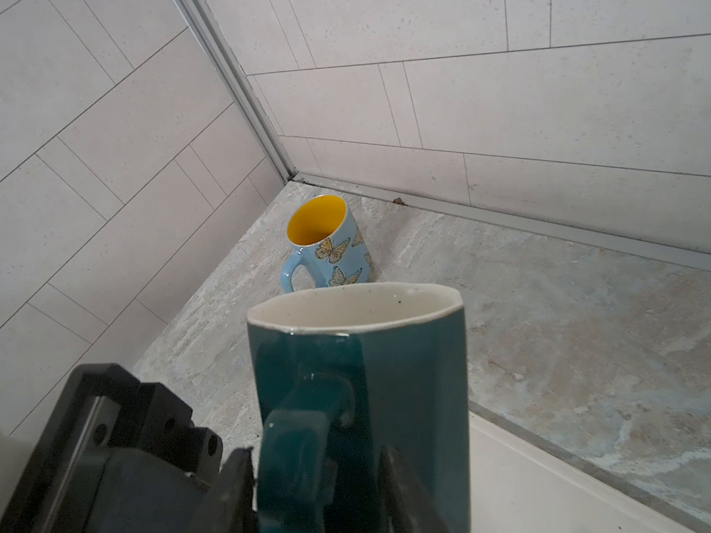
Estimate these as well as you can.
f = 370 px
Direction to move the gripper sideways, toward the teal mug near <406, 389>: right.
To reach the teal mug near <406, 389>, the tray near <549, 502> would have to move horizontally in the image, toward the left.
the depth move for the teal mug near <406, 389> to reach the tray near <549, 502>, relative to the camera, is farther
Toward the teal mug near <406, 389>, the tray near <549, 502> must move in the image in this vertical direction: up.
